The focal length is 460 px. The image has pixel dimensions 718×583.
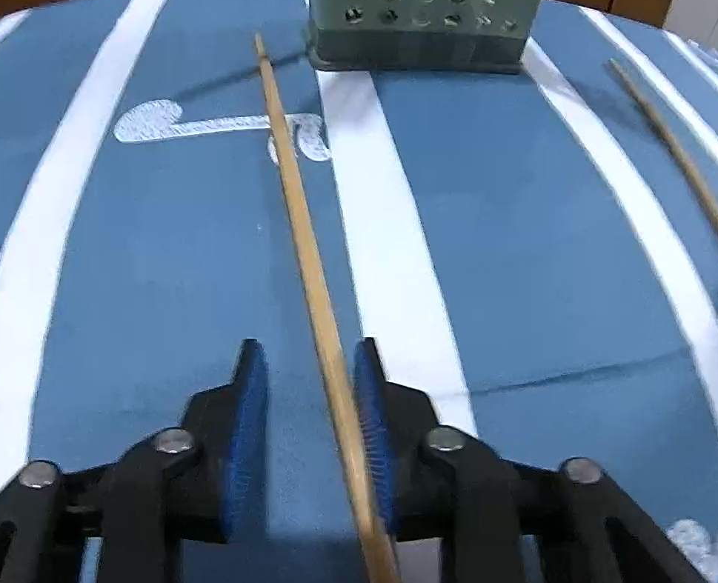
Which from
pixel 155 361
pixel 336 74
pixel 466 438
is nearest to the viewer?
pixel 466 438

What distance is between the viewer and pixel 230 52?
223 millimetres

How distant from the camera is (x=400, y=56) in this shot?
0.221m

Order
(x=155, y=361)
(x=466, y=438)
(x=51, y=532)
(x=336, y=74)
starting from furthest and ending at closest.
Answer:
(x=336, y=74) > (x=155, y=361) > (x=466, y=438) > (x=51, y=532)

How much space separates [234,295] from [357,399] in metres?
0.053

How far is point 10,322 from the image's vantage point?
124 millimetres

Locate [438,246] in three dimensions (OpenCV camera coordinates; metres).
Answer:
(0.029, -0.016, 0.162)

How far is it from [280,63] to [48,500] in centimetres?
22.7

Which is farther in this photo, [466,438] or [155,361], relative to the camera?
[155,361]

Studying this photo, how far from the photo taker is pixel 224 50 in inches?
8.83

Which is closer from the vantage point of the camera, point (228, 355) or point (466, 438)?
point (466, 438)

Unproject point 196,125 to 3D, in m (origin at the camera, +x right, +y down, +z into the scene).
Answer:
(-0.072, -0.074, 0.185)

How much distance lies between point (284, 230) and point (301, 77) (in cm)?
10.3

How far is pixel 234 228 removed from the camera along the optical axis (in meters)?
0.157

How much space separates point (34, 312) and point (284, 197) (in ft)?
0.334

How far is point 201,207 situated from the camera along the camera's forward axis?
6.31 inches

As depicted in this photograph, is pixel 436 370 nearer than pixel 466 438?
No

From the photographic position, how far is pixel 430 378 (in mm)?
135

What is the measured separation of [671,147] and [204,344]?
0.278 meters

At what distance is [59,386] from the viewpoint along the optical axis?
11.6 cm

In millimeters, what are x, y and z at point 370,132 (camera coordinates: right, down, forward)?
(6, -70, 193)

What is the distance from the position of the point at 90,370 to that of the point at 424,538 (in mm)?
107

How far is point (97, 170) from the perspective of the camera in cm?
16.5
